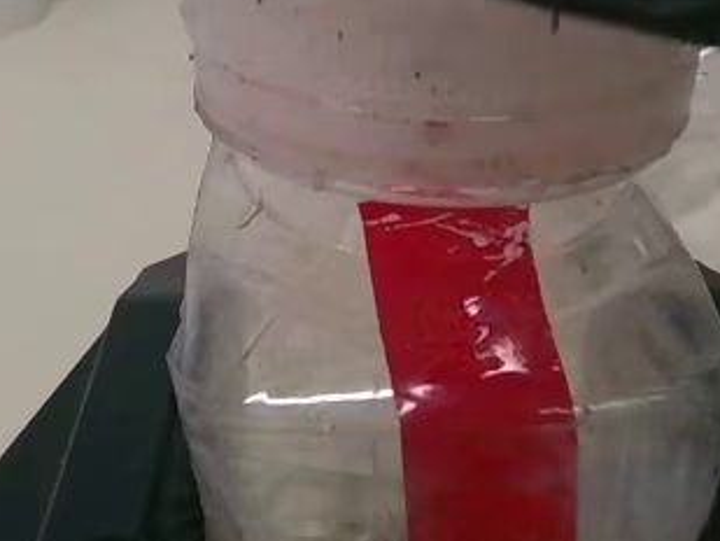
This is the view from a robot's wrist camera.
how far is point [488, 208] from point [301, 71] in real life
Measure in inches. 0.6
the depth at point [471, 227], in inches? 2.4
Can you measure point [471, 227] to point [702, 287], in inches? 0.8
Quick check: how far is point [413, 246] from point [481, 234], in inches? 0.2
